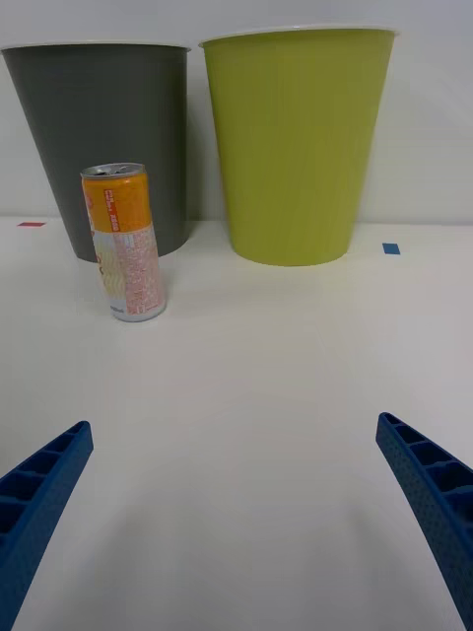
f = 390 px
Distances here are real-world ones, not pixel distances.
**Question:** So how far is pixel x=360, y=324 from pixel x=145, y=158? Round it.
**Answer:** Roughly 12 inches

**Question:** Need depth of pixel x=149, y=396 from the camera. Round it.
**Answer:** Roughly 11 inches

**Question:** distance pixel x=139, y=261 and pixel x=402, y=199
Round it.
**Answer:** Roughly 17 inches

**Question:** How much distance separates the camera from pixel x=145, y=158? Round it.
**Answer:** Roughly 17 inches

**Question:** depth of pixel x=402, y=199
Round it.
**Answer:** Roughly 22 inches

**Question:** Looking at this photo, would you say pixel x=371, y=535 is nearer to the camera than pixel x=139, y=261? Yes or no?
**Answer:** Yes

**Question:** Estimate the camera's range to pixel x=299, y=368. Round it.
**Answer:** Roughly 12 inches

**Question:** Depth reading at pixel x=360, y=324? Round it.
**Answer:** Roughly 14 inches

